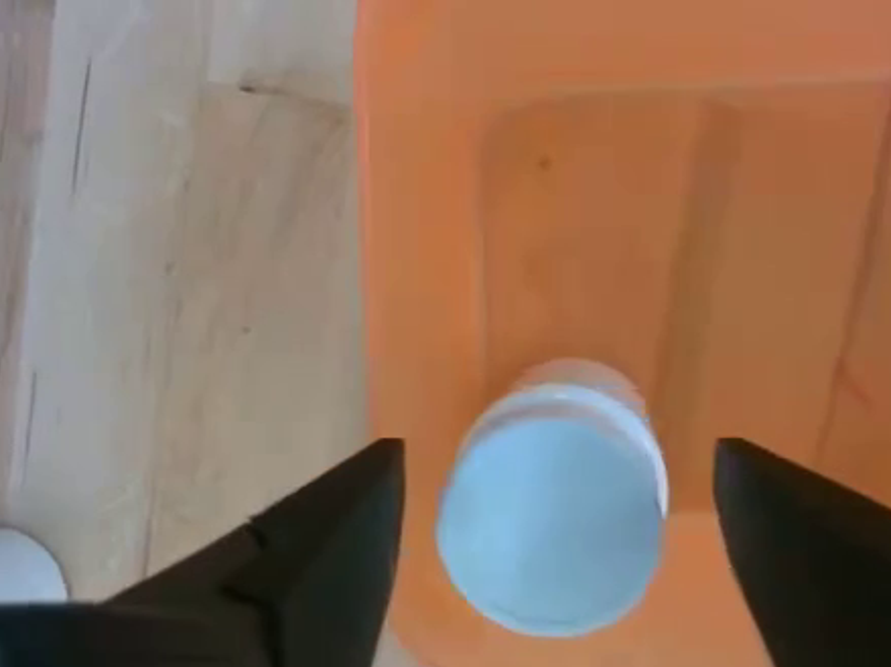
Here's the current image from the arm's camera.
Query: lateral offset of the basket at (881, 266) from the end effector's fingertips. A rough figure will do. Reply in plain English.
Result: That's 3 inches right.
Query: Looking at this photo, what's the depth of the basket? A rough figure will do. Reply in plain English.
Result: Maybe 6 inches.
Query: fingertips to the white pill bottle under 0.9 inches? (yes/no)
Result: Yes
